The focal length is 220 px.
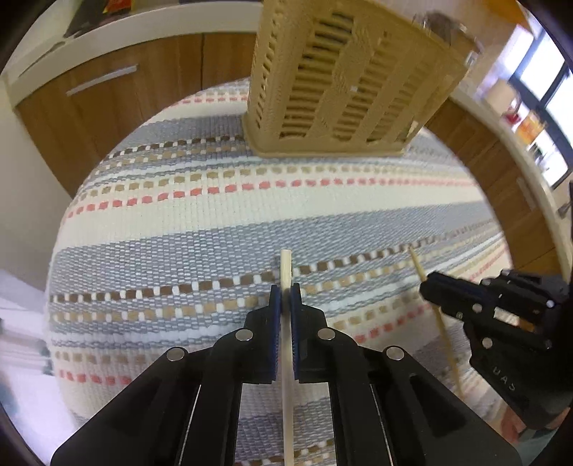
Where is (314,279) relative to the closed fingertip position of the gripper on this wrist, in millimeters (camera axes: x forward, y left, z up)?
(14, -20, 7)

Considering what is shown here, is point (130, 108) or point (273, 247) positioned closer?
point (273, 247)

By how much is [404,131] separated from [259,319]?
8.72 inches

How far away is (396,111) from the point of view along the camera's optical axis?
0.153 meters

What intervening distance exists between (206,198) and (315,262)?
9.0cm

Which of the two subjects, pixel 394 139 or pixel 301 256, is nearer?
pixel 301 256

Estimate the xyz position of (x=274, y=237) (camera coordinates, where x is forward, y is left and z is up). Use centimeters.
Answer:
(15.0, 0.7, 0.1)

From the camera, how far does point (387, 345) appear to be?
0.443 feet

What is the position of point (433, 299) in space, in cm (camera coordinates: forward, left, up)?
(12.8, -10.6, -4.4)

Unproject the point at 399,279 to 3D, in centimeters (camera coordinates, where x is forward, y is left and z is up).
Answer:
(15.9, -9.2, -3.4)

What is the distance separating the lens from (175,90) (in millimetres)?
273

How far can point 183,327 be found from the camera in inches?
4.48

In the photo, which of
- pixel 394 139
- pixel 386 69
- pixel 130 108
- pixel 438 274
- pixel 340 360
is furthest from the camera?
pixel 130 108

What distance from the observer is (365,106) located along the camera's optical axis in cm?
14.3

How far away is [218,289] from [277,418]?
0.091 m

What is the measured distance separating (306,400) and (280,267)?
89 millimetres

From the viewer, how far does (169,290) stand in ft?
0.394

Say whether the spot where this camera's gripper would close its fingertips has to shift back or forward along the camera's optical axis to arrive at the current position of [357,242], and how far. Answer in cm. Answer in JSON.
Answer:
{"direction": "forward", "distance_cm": 3.3}

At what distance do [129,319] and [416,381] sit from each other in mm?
151

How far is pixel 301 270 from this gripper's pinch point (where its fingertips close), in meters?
0.022

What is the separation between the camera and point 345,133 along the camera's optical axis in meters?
0.170

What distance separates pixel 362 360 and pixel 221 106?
243 mm

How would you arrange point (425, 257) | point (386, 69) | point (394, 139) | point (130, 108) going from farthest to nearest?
point (130, 108)
point (394, 139)
point (425, 257)
point (386, 69)

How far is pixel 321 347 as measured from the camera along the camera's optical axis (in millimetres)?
74

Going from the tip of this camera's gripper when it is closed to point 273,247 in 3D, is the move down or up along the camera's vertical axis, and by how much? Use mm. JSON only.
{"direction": "up", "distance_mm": 29}

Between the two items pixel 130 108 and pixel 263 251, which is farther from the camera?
pixel 130 108

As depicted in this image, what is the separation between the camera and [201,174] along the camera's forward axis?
0.158m
